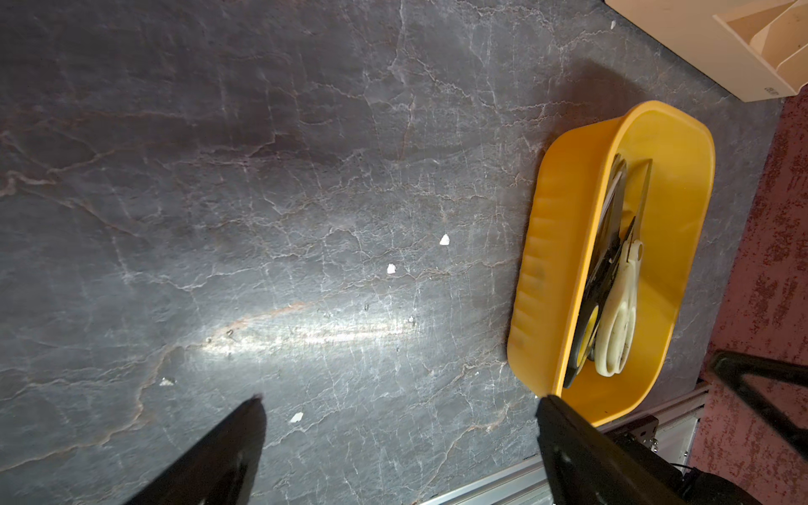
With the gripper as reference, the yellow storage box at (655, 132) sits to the right.
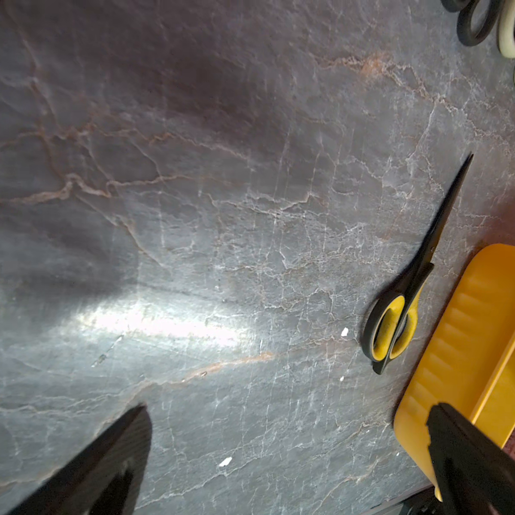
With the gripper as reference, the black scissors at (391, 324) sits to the right.
